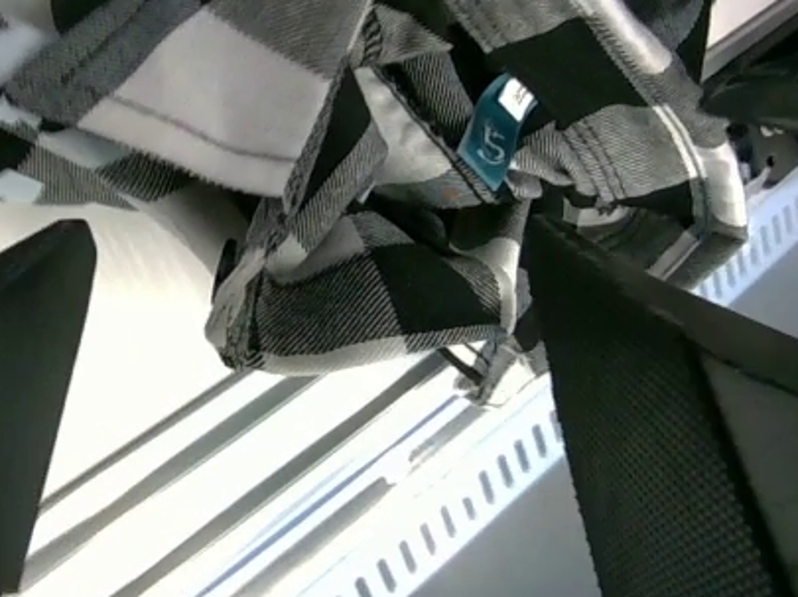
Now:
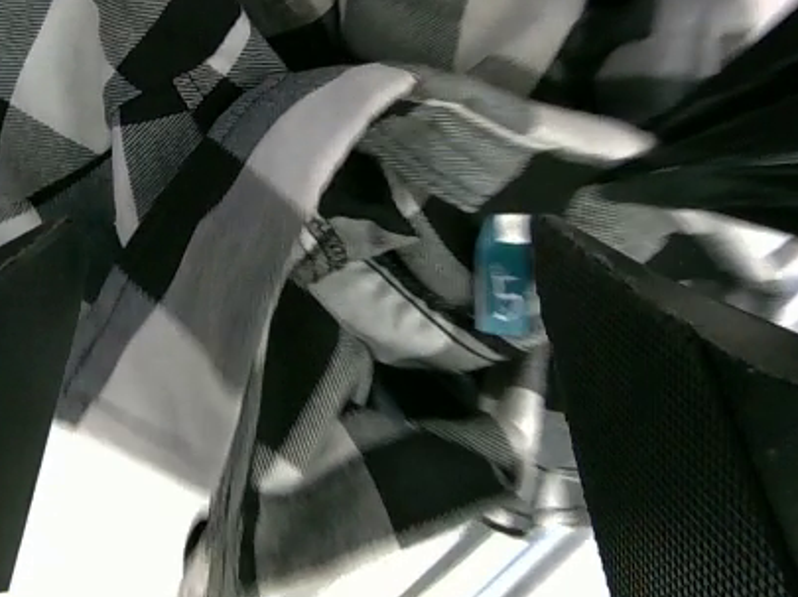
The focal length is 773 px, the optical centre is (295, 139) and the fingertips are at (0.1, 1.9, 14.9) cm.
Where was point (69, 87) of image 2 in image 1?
out of view
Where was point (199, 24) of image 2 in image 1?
out of view
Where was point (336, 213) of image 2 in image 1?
out of view
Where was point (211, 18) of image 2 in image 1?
out of view
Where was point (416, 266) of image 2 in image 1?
[424, 90]
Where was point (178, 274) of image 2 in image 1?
out of view
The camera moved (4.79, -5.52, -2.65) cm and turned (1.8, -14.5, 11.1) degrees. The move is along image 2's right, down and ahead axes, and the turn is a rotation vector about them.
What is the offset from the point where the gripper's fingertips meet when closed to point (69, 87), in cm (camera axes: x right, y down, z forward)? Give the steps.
In image 1: out of view, so can't triangulate
Depth by eye ≈ 21.0 cm
Right of the camera = (x − centre x) × depth ÷ focal length = (69 − 295) × 21.0 ÷ 773 = -6.1 cm
Down from the camera = (y − centre y) × depth ÷ focal length = (87 − 139) × 21.0 ÷ 773 = -1.4 cm
Offset = (right, down, depth) − fingertips = (-6.1, -1.4, 21.0) − (0.1, 1.9, 14.9) = (-6.2, -3.3, 6.1) cm
Between the fingers? no
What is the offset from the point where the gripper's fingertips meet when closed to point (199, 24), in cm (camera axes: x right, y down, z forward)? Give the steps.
In image 1: out of view, so can't triangulate
Depth by eye ≈ 19.8 cm
Right of the camera = (x − centre x) × depth ÷ focal length = (199 − 295) × 19.8 ÷ 773 = -2.5 cm
Down from the camera = (y − centre y) × depth ÷ focal length = (24 − 139) × 19.8 ÷ 773 = -2.9 cm
Offset = (right, down, depth) − fingertips = (-2.5, -2.9, 19.8) − (0.1, 1.9, 14.9) = (-2.6, -4.8, 4.9) cm
Between the fingers? no
